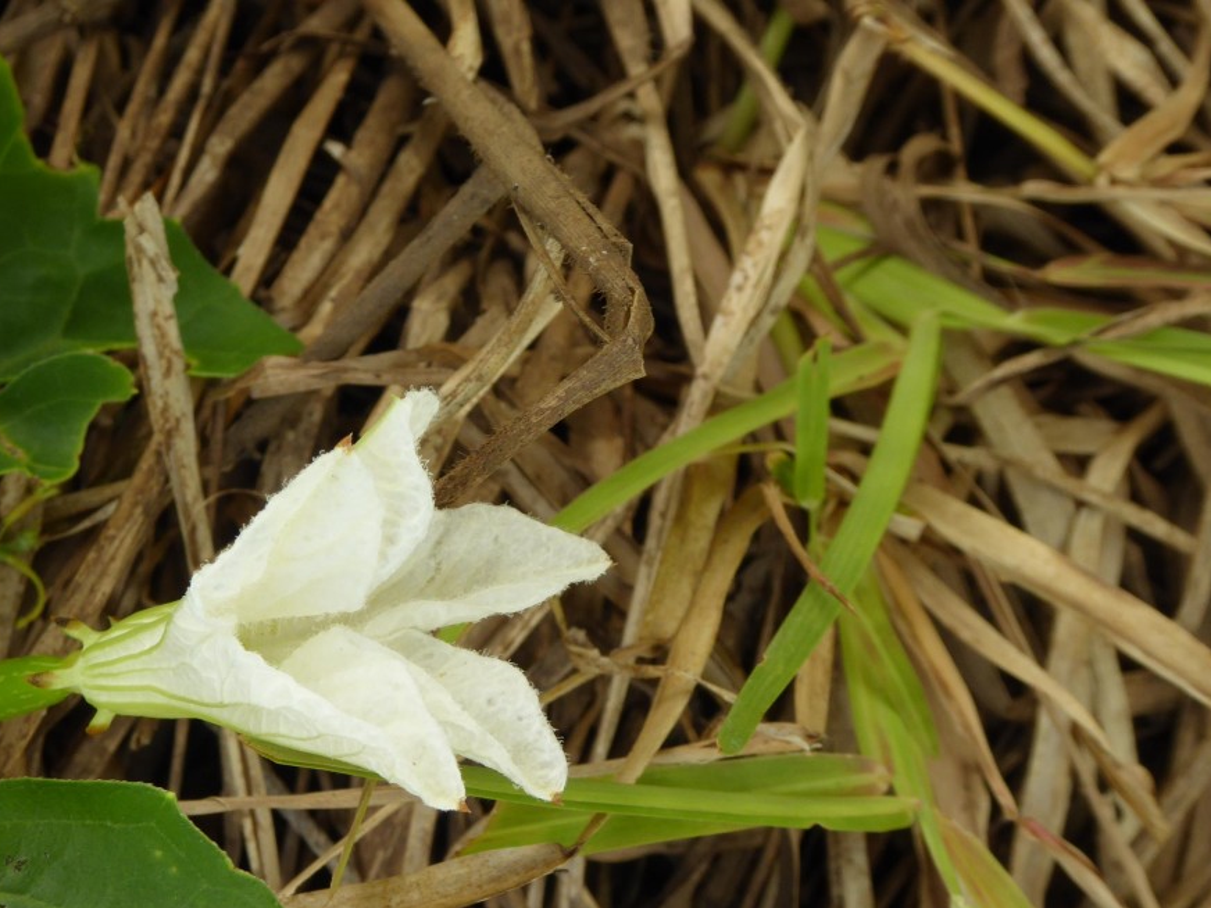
Operator: the leaf with insect holes at 15,886 further than 30 cm from cam
(Y/N)
Robot: N
Operator: For this photo, is the spot at 1118,528 or the flower tube closer to the camera? Reply in plain English.
Robot: The closer one is the flower tube.
Operator: From where the camera is, is the spot at 1115,550 the more distant one compared to the spot at 99,649? (Y/N)
Robot: Y
Operator: Depth of the green grass blade at 846,539 from the viewer? Reply in plain English.
Robot: 18.6 cm.
Operator: Say whether the spot at 168,42 is located less than 28 cm from the camera that shot this. (Y/N)
Robot: Y
Operator: Calculate the distance from the leaf with insect holes at 15,886 to the flower tube at 356,625. Reply in plain English.
Robot: Just about 3.2 cm.
